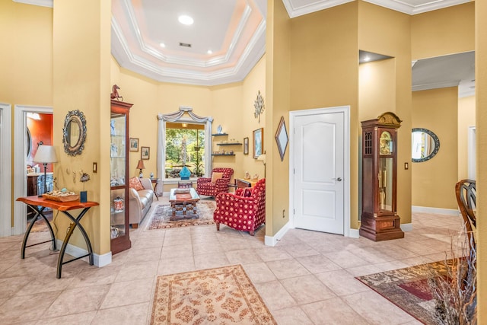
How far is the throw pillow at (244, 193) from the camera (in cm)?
405.1
